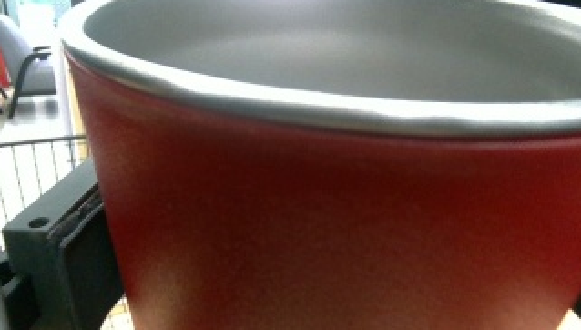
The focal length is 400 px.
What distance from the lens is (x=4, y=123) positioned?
9.010 feet

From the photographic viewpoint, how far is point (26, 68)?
2930mm

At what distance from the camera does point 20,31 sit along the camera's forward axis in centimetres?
289.9

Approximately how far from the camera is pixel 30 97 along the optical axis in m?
3.221

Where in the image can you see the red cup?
[352, 210]

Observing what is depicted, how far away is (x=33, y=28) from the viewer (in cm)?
314.0

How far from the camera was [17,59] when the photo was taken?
9.496 ft
